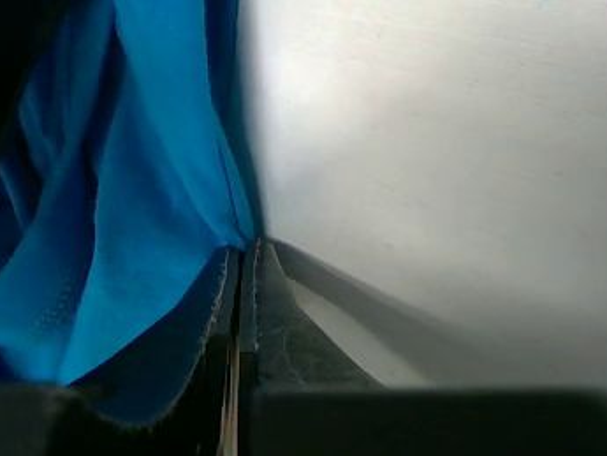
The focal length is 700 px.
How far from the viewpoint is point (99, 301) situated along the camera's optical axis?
6.41 inches

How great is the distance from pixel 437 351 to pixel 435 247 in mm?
19

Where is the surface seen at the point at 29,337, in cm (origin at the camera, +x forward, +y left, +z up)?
(18.1, 7.2, -2.8)

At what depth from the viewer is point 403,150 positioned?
0.122 meters

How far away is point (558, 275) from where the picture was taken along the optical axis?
0.107m

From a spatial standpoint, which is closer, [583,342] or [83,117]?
[583,342]

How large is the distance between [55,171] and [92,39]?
0.036 metres

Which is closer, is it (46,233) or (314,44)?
(314,44)

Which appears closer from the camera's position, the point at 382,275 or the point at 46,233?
the point at 382,275

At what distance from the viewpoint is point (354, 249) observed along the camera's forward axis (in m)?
0.135

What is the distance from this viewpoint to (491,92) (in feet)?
0.354

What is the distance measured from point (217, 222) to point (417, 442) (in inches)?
4.65

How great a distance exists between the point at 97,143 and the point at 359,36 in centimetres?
7.4

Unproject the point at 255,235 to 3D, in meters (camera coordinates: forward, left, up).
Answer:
(0.152, 0.010, -0.001)

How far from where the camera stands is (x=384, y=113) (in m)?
0.123

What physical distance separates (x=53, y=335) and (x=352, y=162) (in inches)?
3.86

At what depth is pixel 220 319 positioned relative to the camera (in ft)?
0.340

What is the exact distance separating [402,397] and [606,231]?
7.7cm

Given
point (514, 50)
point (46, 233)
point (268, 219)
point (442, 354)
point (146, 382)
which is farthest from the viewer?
point (46, 233)

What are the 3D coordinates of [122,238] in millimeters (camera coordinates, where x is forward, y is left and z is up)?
(159, 42, -2)

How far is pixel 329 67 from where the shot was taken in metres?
0.129

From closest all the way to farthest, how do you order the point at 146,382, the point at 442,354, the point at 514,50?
the point at 146,382, the point at 514,50, the point at 442,354

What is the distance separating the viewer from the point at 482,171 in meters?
0.112
